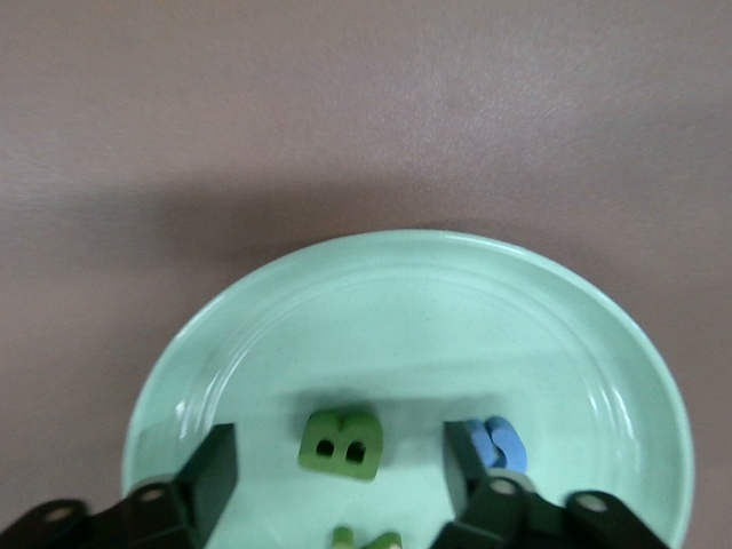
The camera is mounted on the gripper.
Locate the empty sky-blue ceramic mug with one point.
I'd need a view that shows the empty sky-blue ceramic mug, and this one doesn't.
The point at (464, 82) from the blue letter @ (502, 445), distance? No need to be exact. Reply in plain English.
About 13cm apart.
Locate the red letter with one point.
The camera can't see the red letter from here.
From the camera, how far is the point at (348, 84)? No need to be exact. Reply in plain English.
Maybe 14cm.
